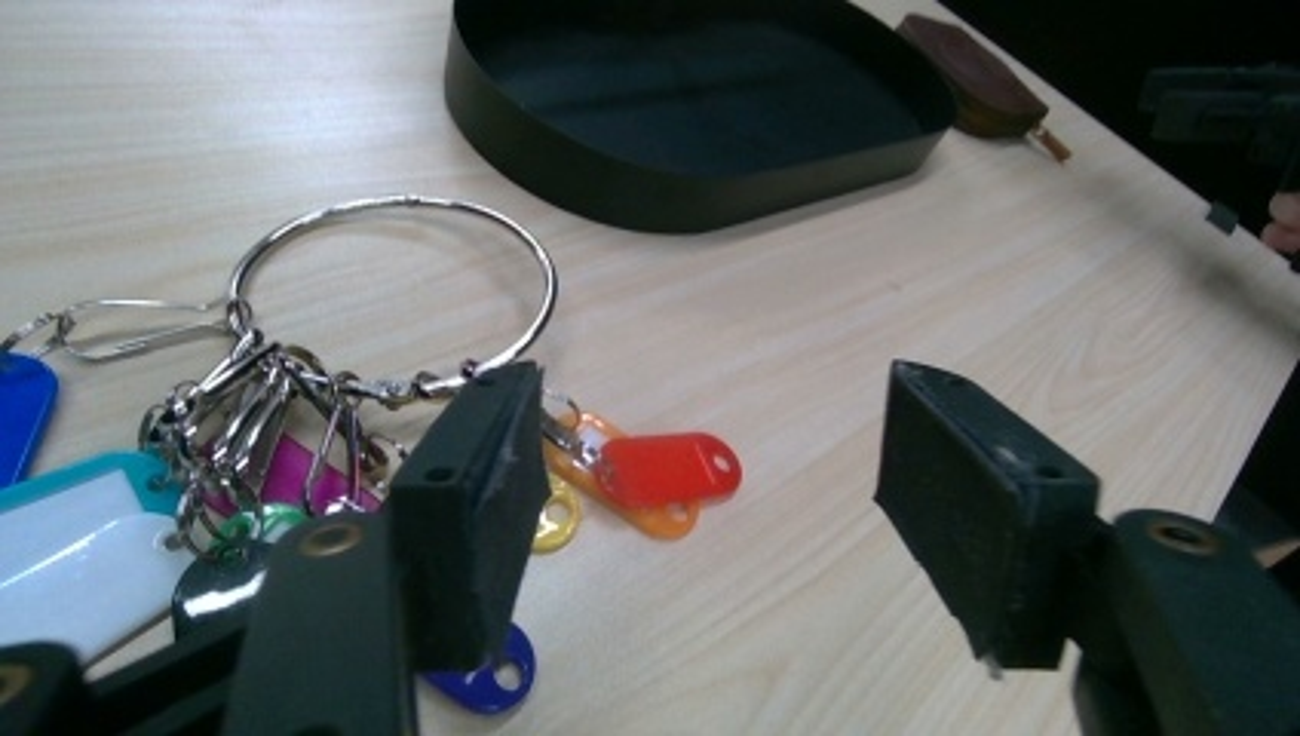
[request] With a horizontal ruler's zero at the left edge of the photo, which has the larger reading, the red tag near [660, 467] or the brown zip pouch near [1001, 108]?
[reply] the brown zip pouch
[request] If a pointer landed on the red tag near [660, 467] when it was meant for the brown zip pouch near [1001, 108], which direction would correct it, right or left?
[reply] right
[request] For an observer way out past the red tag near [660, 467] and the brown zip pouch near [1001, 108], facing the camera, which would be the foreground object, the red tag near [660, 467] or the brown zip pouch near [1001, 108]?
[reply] the brown zip pouch
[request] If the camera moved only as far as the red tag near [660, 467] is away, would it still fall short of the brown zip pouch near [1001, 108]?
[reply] yes
